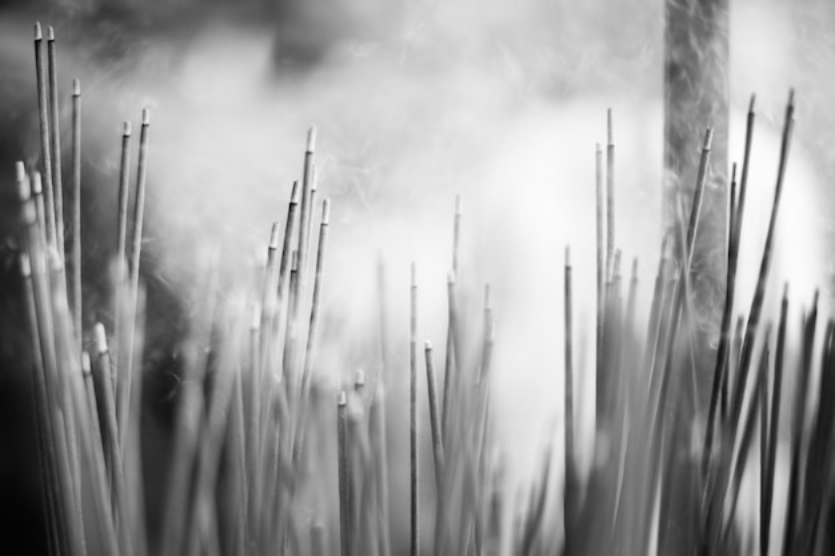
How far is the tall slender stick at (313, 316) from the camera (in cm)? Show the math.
Edge pixels: (327, 200), (295, 465)
True size ≈ 10.6 cm
Apparent size = √((327 - 295)² + (465 - 200)²) = 267 px
Focal length ≈ 2210 px
Distance from the camera = focal length × true size / apparent size = 2210 × 10.6 / 267 = 87.7 cm
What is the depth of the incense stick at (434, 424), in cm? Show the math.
Edge pixels: (428, 341), (441, 482)
True size ≈ 5.6 cm
Apparent size = √((441 - 428)² + (482 - 341)²) = 142 px
Distance from the camera = focal length × true size / apparent size = 2210 × 5.6 / 142 = 87.2 cm
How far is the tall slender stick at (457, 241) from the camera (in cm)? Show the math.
Edge pixels: (458, 194), (454, 276)
True size ≈ 3.5 cm
Apparent size = √((458 - 454)² + (276 - 194)²) = 82 px
Distance from the camera = focal length × true size / apparent size = 2210 × 3.5 / 82 = 94.3 cm
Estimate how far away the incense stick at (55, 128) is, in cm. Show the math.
Edge pixels: (50, 26), (60, 255)
True size ≈ 8.9 cm
Apparent size = √((60 - 50)² + (255 - 26)²) = 229 px
Distance from the camera = focal length × true size / apparent size = 2210 × 8.9 / 229 = 85.9 cm
